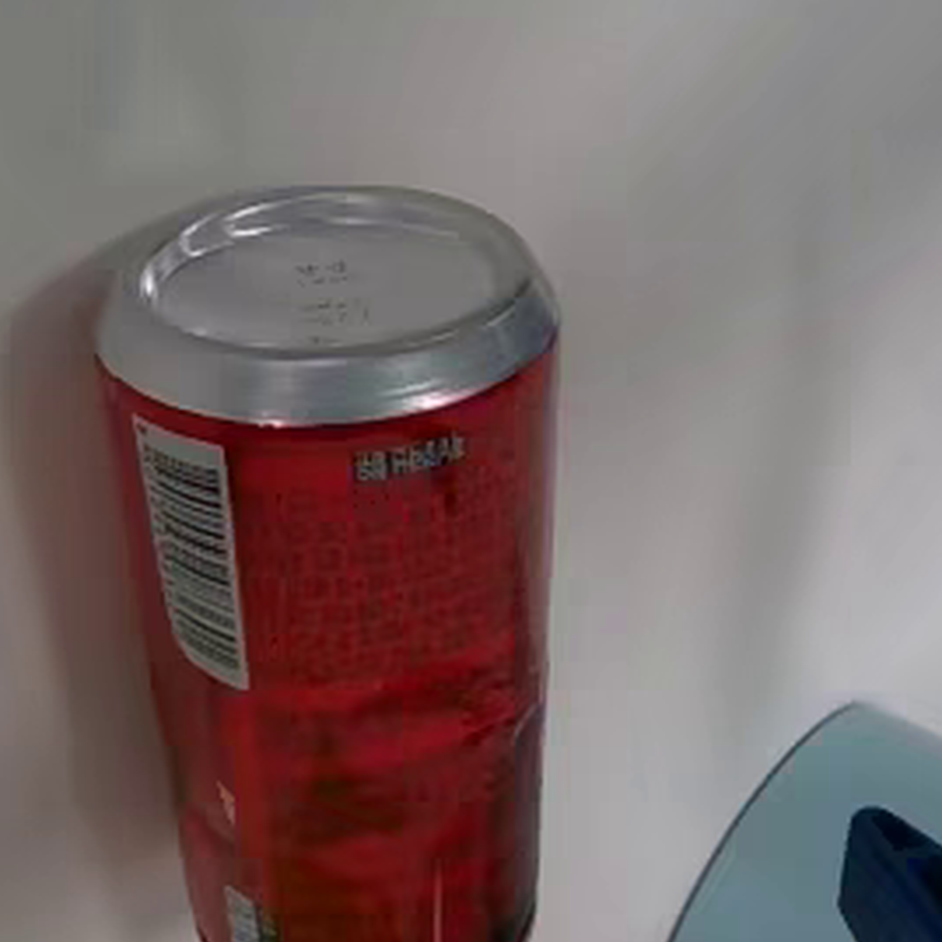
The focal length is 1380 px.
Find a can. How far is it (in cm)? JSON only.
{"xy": [330, 471], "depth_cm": 13.6}
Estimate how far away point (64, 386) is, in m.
0.166
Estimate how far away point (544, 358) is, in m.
0.147
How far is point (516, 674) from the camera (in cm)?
16.6
